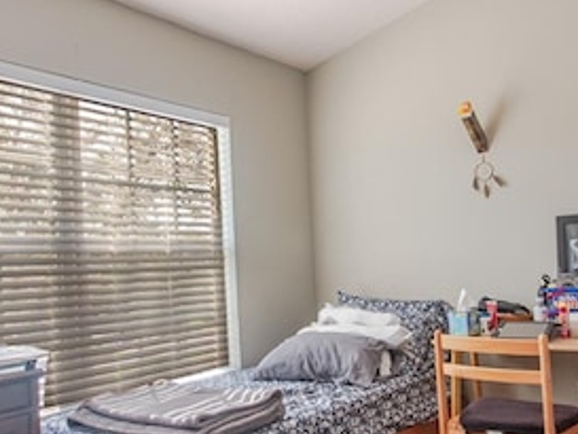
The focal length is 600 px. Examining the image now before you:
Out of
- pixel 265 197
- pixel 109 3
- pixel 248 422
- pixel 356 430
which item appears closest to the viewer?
pixel 248 422

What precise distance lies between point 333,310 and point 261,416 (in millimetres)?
1345

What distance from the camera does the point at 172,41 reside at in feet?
10.7

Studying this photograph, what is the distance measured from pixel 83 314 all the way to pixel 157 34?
4.84ft

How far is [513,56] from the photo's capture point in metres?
3.16

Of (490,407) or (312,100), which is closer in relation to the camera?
(490,407)

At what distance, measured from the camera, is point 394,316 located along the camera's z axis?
10.1 ft

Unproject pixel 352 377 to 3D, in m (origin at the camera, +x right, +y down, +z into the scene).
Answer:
(0.30, 0.74, 2.68)

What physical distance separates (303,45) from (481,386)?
7.46 ft

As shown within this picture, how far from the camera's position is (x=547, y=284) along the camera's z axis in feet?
9.54

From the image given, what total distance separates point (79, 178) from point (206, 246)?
0.85 meters

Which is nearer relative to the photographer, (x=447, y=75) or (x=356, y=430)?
(x=356, y=430)

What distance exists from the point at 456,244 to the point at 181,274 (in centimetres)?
153

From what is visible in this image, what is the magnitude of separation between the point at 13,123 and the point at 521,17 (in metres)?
2.52

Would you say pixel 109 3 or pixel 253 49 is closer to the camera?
pixel 109 3

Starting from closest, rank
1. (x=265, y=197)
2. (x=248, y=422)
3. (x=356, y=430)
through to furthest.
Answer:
(x=248, y=422) → (x=356, y=430) → (x=265, y=197)

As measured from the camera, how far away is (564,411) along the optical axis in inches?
91.4

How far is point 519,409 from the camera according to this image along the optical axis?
2.34 m

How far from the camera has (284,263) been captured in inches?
149

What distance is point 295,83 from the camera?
4055 millimetres

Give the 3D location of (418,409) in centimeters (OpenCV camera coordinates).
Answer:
(63, 93, 280)

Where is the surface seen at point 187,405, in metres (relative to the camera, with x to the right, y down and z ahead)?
(-0.36, 0.68, 2.13)

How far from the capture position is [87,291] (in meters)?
2.76
